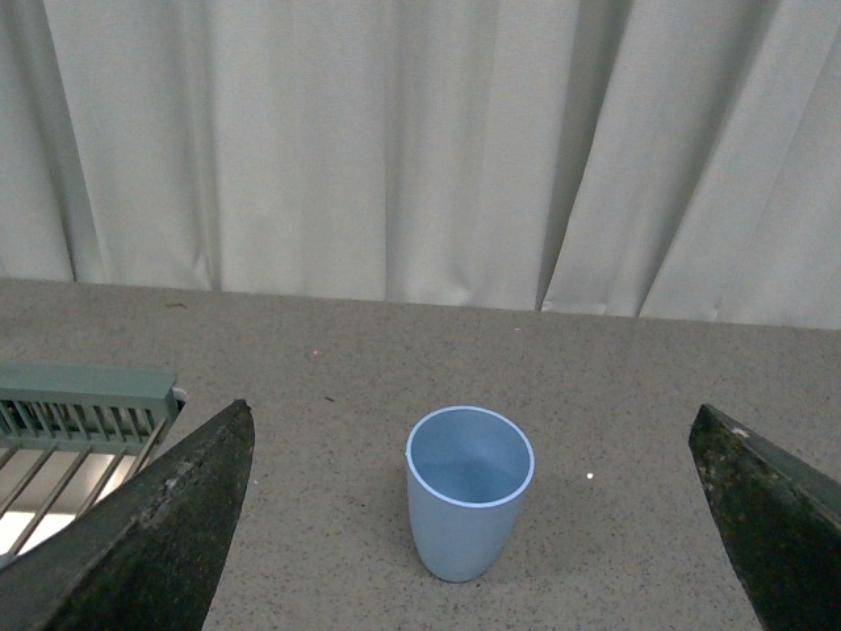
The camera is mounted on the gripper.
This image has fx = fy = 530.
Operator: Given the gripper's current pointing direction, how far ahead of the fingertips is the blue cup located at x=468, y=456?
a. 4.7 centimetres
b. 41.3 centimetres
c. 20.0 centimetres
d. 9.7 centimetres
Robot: c
